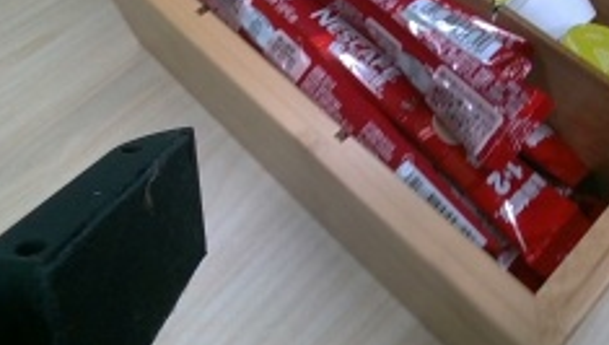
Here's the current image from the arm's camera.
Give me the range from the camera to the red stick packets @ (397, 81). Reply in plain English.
I'd say 0.180 meters.
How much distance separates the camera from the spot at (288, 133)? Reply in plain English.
Depth: 0.172 meters.
